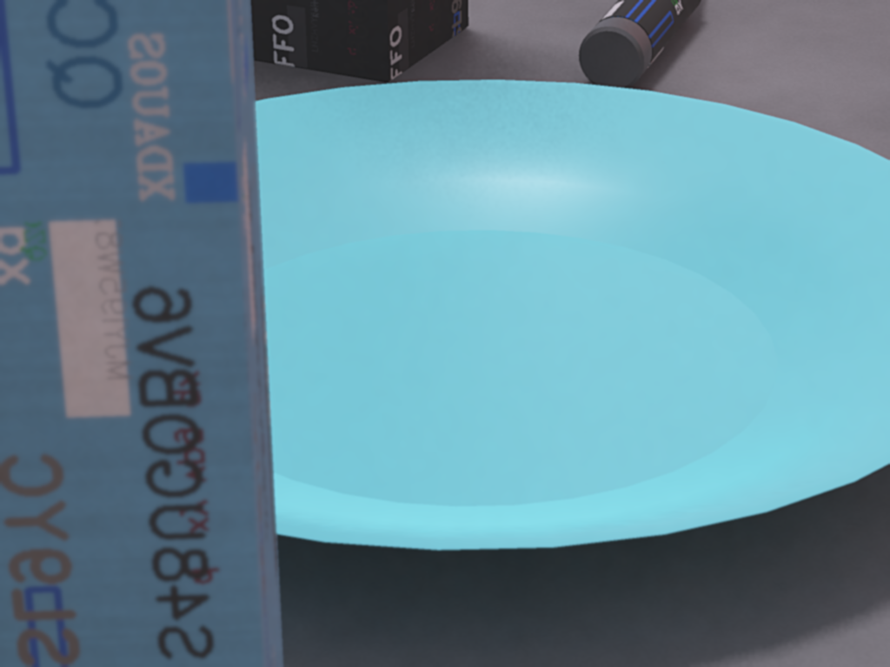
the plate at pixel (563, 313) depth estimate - 55.2 cm
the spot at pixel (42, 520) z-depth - 27.1 cm
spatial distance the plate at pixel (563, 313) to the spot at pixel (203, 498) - 28.7 cm
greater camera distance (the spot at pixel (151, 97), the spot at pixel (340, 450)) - the spot at pixel (340, 450)
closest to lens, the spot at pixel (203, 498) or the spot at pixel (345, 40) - the spot at pixel (203, 498)
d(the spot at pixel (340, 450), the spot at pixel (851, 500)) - 10.2 cm
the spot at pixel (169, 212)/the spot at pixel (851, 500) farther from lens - the spot at pixel (851, 500)
